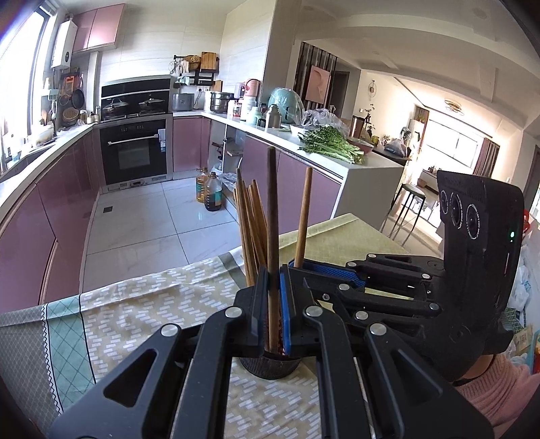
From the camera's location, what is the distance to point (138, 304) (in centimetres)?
24.9

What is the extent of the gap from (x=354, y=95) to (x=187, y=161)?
3725 millimetres

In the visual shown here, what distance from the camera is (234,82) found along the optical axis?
1.858m

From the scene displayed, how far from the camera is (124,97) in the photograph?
155.8 centimetres

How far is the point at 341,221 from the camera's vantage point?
546 mm

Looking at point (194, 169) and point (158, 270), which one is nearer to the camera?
point (158, 270)

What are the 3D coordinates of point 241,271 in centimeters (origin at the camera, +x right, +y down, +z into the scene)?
(-5.3, 9.3, 35.5)

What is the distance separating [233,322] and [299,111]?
177.0cm

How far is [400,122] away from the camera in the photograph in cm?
475.9

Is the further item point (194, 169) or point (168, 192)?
point (194, 169)

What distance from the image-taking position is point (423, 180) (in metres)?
3.822

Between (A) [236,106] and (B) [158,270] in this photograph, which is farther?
(A) [236,106]

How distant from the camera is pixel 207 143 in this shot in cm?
202.6

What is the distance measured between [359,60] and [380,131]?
1.991 metres

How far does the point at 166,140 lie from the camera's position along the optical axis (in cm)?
188.5

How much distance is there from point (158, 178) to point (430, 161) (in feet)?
21.761

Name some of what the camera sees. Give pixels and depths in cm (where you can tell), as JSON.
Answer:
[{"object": "lighter chopstick", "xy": [303, 216]}, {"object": "patterned cloth", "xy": [135, 314], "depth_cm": 23.4}, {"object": "dark brown chopstick", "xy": [272, 209], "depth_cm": 11.7}, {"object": "black mesh holder", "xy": [270, 366]}, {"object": "pink sleeve", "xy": [496, 388]}]

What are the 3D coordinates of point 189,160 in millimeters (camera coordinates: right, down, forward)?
(-934, -660, 2166)
